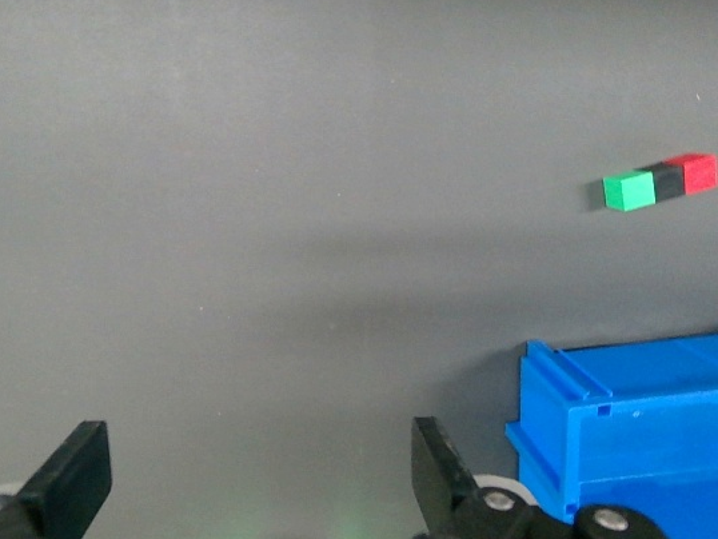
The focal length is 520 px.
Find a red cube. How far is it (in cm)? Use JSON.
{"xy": [698, 166], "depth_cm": 57.1}
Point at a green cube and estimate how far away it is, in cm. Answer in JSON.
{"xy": [630, 191], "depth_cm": 57.7}
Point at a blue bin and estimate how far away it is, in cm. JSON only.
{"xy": [615, 426], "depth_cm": 68.1}
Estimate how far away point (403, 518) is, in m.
0.71
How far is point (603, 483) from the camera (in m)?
0.70
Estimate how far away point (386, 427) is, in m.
0.67
